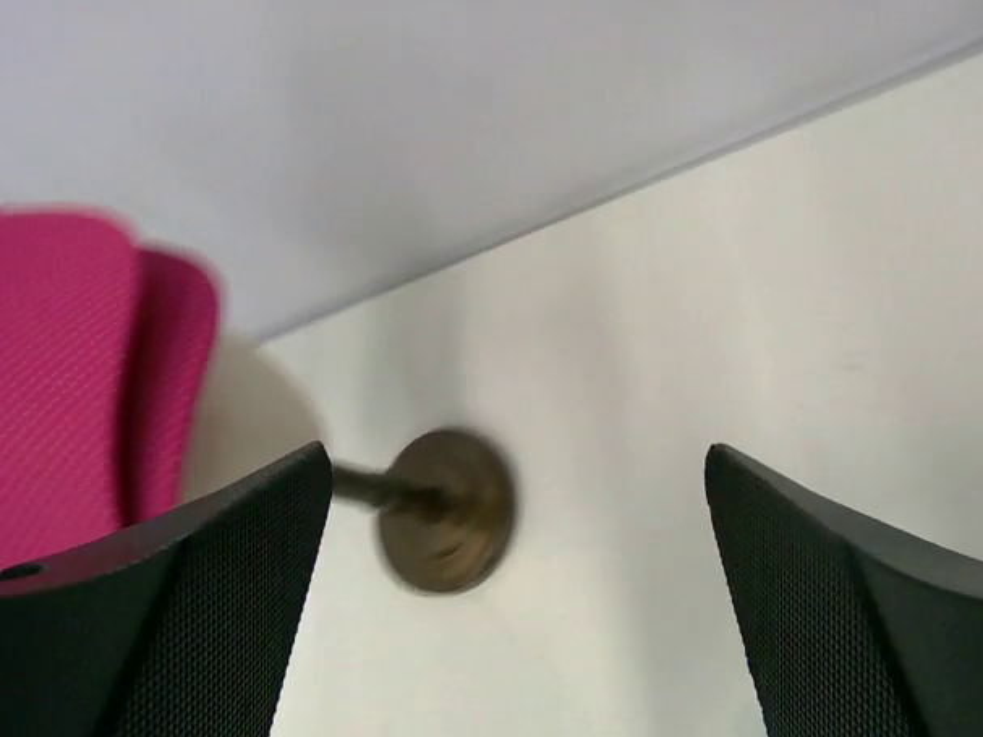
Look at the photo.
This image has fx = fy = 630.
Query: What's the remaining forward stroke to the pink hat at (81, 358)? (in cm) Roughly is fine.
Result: 6 cm
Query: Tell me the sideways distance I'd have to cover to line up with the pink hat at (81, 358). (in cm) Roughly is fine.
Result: left 16 cm
